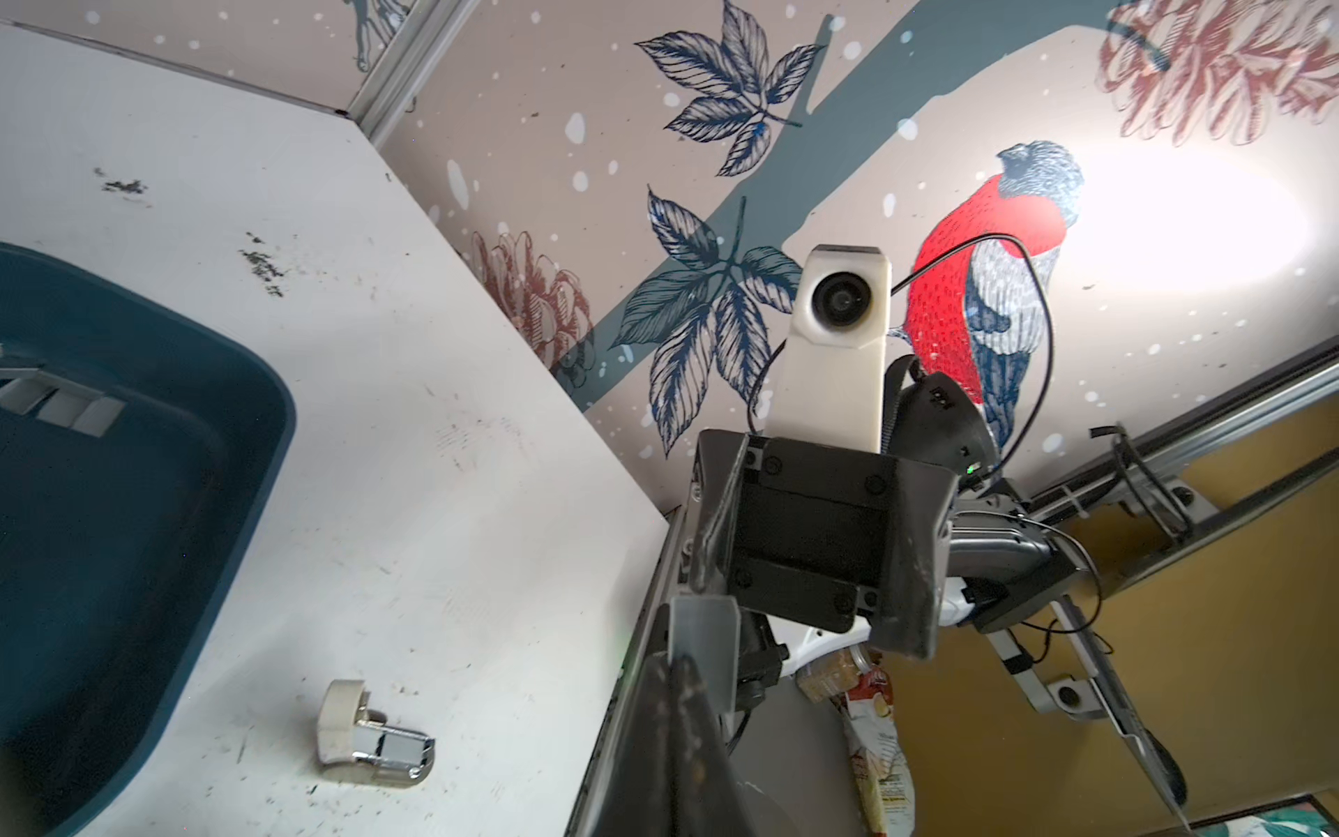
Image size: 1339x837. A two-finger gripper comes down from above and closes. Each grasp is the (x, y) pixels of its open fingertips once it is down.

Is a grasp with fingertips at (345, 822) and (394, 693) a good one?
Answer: Yes

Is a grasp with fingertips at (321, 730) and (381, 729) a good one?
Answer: No

